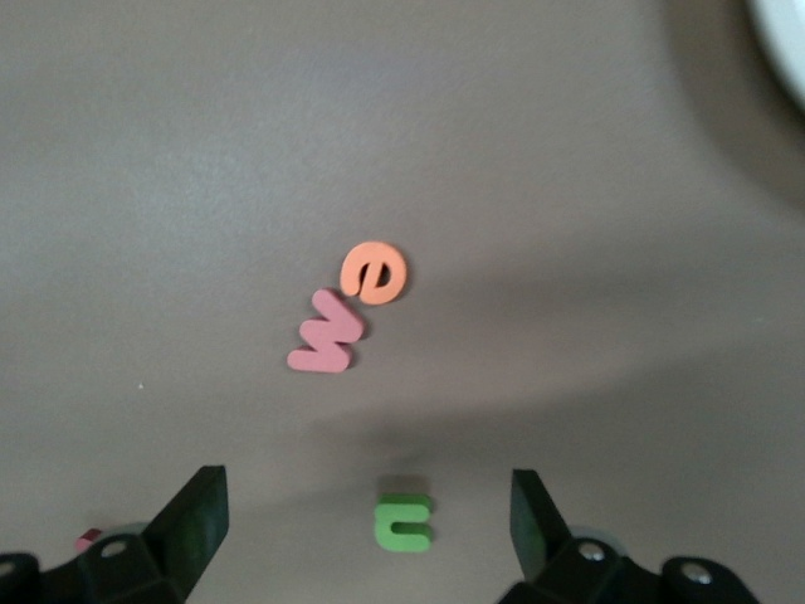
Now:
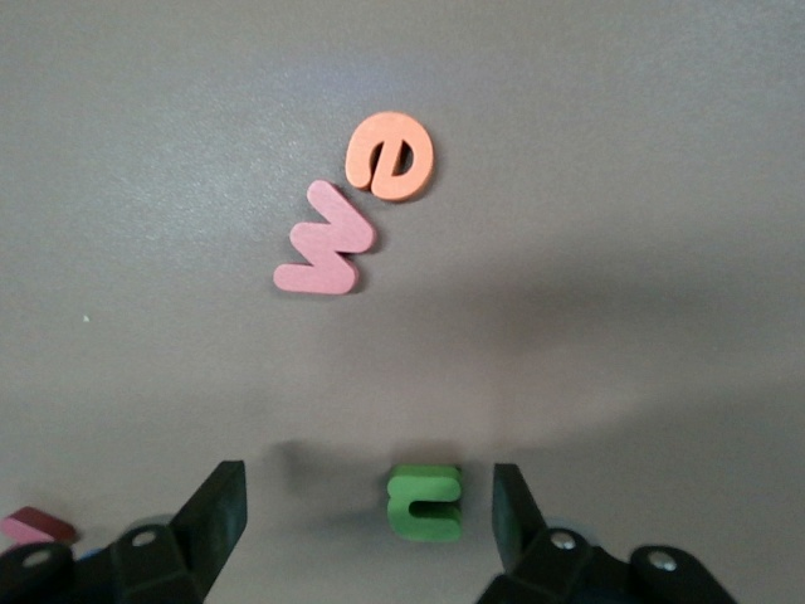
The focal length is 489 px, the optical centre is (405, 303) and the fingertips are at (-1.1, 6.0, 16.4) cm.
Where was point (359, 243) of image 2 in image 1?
[351, 335]
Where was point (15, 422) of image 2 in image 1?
[84, 465]
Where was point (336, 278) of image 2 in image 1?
[335, 361]
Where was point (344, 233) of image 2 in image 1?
[340, 328]
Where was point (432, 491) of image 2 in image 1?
[407, 514]
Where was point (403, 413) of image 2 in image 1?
[385, 456]
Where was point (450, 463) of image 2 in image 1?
[422, 492]
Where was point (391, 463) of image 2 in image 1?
[377, 493]
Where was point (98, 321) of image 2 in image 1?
[151, 388]
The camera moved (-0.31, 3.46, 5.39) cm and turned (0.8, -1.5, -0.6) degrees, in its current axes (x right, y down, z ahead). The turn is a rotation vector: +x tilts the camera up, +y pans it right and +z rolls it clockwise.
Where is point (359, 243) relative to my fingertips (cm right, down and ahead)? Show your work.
Match in image 1: (351, 335)
Lens distortion: small
With the camera's turn undone = (351, 335) rotated by (-0.8, 1.5, 0.6) degrees = (364, 341)
Shift in y = 341 - 243 = 98 px
Pixels from centre = 341 - 303 = 38 px
Depth = (focal length * move down - pixels from centre * move ahead) / shift = (489 * 3.46 - 38 * 5.39) / 98 = (1691.94 - 204.82) / 98 = 1487.12 / 98 = 15.2 cm
Right of the camera = (x - centre x) * depth / focal length = (359 - 405) * 15.2 / 489 = -1.4 cm
Down from the camera = (y - centre y) * depth / focal length = (243 - 303) * 15.2 / 489 = -1.9 cm
Offset = (right, down, depth) - fingertips = (-1.4, -1.9, 15.2) - (-1.1, 6.0, 16.4) = (-0.3, -7.9, -1.2) cm
Between the fingers? no
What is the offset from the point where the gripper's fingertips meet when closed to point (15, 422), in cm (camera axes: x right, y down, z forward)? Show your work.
Match in image 1: (84, 465)
Lens distortion: small
With the camera's turn undone = (84, 465) rotated by (-0.8, 1.5, 0.6) degrees = (99, 467)
Shift in x = 99 - 15 = 84 px
Pixels from centre = 99 - 405 = -306 px
Depth = (focal length * move right - pixels from centre * move ahead) / shift = (489 * (-0.31) - (-306) * 5.39) / 84 = (-151.59 - (-1649.34)) / 84 = 1497.75 / 84 = 17.8 cm
Right of the camera: about -14.4 cm
Down from the camera: about 4.4 cm
Offset = (right, down, depth) - fingertips = (-14.4, 4.4, 17.8) - (-1.1, 6.0, 16.4) = (-13.3, -1.6, 1.4) cm
Between the fingers? no
